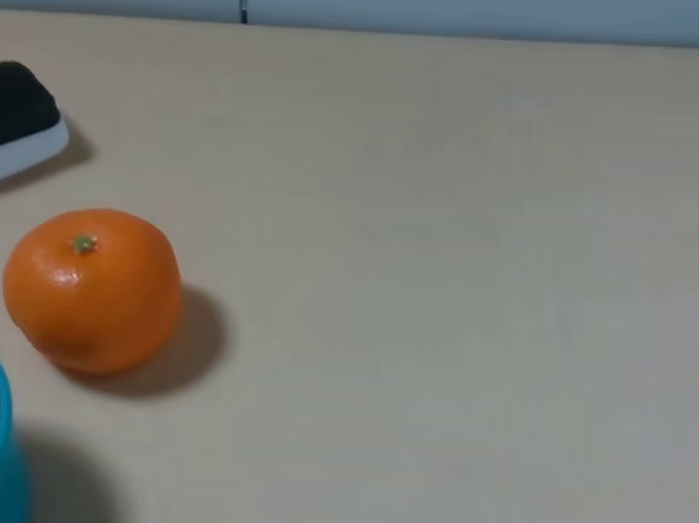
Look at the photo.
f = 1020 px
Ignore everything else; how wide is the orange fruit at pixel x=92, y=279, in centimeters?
7.4cm

